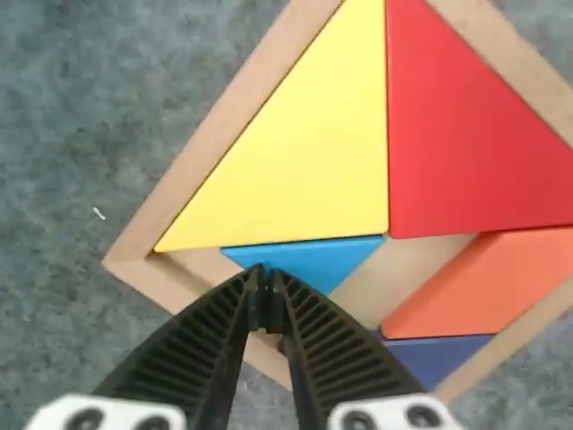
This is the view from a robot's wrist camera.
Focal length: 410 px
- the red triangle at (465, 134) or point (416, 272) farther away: point (416, 272)
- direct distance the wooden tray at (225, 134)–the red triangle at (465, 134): 7 cm
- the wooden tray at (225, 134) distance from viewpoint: 11 cm
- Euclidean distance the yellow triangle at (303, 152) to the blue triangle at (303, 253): 3 cm
